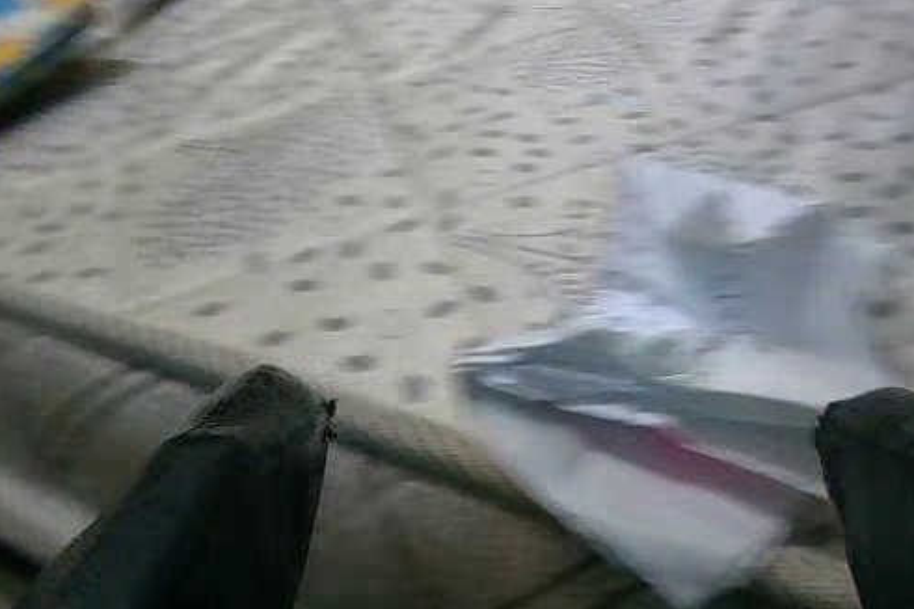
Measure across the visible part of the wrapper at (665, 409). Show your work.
Real size ≈ 7.2 cm
Endpoints: (572, 530), (820, 211)
Size in pixels = sqrt((820 - 572)^2 + (530 - 211)^2) = 404 px
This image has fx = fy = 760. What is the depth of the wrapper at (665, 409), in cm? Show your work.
Depth = focal length * real size / size in pixels = 760 * 7.2 / 404 = 13.5 cm
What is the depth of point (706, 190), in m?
0.150
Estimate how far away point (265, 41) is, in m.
0.356
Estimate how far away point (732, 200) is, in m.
0.143
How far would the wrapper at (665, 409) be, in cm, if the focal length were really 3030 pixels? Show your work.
Depth = focal length * real size / size in pixels = 3030 * 7.2 / 404 = 54.0 cm
